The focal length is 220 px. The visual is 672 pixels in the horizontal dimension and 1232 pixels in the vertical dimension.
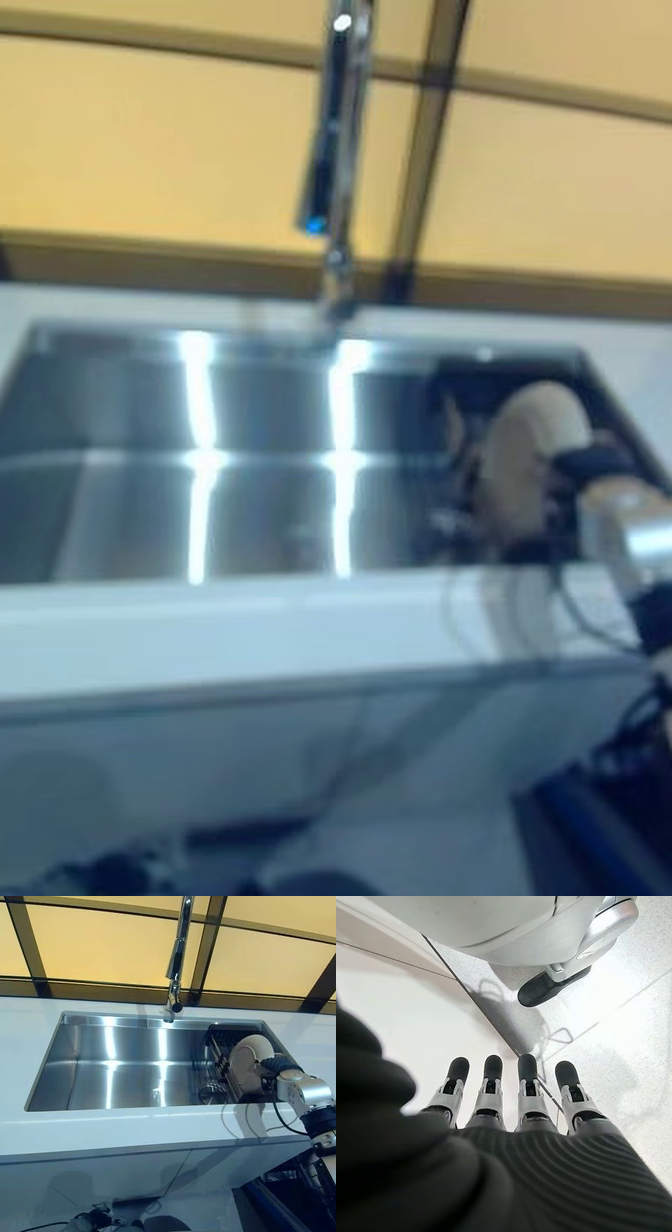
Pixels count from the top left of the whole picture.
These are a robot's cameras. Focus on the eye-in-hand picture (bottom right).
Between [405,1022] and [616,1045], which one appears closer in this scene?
[405,1022]

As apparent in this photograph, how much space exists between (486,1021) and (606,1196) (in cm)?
51.0

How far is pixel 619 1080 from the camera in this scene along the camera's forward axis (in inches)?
21.96

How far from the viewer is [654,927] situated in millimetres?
483

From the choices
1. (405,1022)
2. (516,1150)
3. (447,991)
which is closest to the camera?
(516,1150)

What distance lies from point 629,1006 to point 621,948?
0.434 ft

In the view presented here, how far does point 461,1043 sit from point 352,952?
0.596 ft

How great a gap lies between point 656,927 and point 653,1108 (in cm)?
40.6

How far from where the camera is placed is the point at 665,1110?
1.796 feet

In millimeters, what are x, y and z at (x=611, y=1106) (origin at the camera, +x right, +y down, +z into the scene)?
(268, 105, 574)

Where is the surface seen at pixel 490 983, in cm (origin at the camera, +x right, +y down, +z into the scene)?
(-3.7, -22.0, 58.5)

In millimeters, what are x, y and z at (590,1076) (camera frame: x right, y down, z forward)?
(218, 29, 571)

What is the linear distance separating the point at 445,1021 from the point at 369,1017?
145mm

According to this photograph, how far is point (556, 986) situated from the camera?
513mm

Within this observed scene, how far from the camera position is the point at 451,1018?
0.383 metres

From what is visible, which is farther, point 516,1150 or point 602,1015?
point 602,1015

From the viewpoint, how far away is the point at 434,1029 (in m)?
0.307

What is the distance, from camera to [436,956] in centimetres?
54.9

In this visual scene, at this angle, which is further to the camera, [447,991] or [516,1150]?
[447,991]

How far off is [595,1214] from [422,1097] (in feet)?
0.606

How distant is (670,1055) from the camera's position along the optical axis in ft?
1.715

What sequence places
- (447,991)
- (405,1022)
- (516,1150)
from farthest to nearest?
(447,991), (405,1022), (516,1150)

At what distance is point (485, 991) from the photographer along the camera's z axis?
591mm
